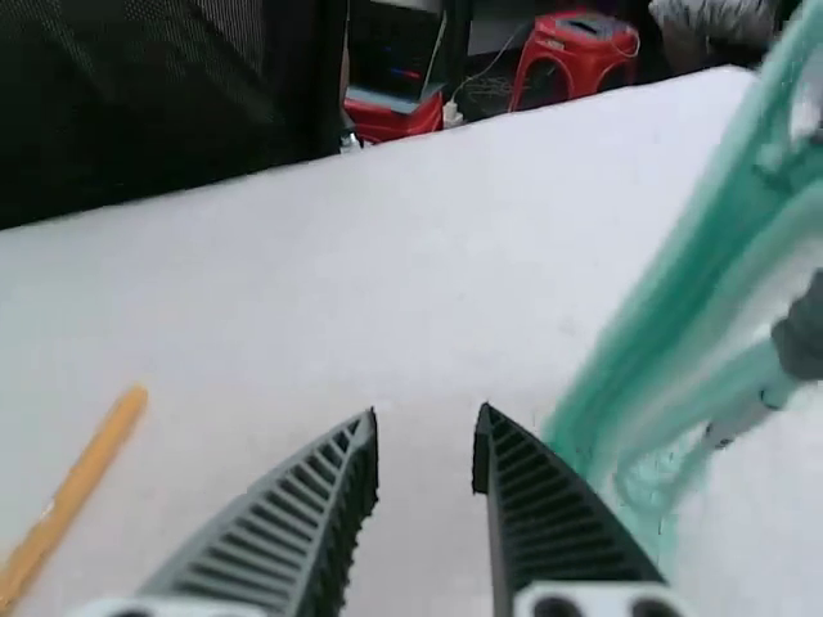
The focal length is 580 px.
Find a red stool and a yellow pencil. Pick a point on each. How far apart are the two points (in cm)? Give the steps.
Red stool: pixel (587, 48), depth ≈ 167.1 cm
Yellow pencil: pixel (44, 536), depth ≈ 23.5 cm
Difference across the image ≈ 106.4 cm
Depth difference = 167.1 − 23.5 = 143.6 cm
Total distance = √(difference across the image² + depth difference²) = √(106.4² + 143.6²) = 178.7 cm
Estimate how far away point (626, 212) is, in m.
0.41
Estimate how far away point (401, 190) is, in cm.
42.3
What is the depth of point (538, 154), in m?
0.46
